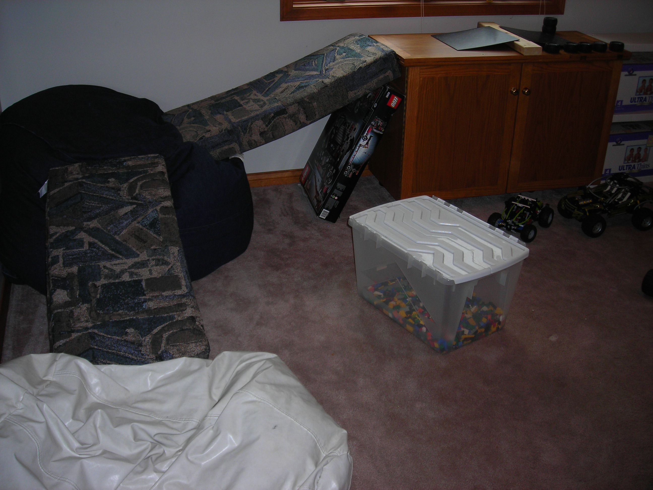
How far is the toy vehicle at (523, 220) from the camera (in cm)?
284.4
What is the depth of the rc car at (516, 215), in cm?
284.4
